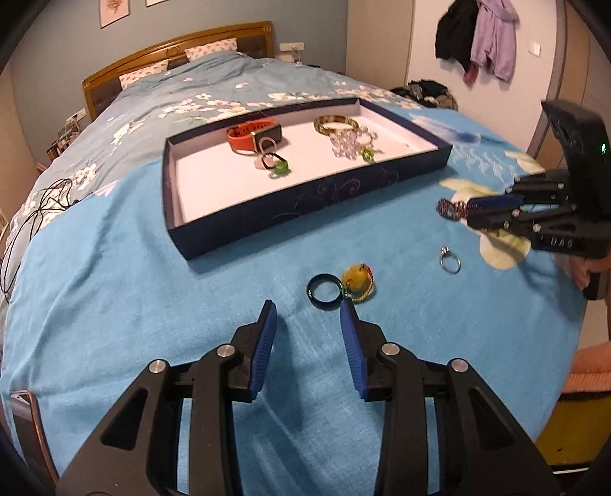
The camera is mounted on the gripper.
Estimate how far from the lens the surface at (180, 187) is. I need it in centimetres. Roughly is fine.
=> 21 cm
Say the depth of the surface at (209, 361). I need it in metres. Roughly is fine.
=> 0.07 m
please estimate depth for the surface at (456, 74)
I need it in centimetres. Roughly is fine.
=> 110 cm
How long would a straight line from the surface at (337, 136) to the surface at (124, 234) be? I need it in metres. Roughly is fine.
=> 0.26 m
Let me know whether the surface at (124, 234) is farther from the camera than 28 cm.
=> no
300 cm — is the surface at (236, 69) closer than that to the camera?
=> yes
